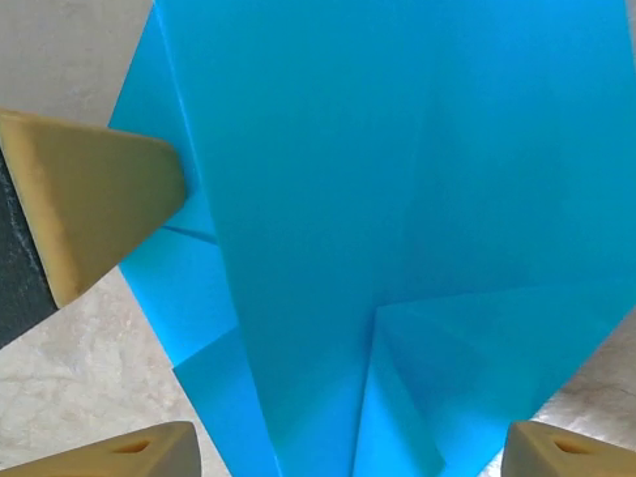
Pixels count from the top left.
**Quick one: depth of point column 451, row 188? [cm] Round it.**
10

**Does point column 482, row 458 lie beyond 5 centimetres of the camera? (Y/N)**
Y

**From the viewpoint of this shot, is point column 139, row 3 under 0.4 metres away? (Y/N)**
Y

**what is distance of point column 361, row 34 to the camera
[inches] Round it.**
4

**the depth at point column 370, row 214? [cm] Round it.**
10

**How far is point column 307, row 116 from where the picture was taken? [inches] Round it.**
4

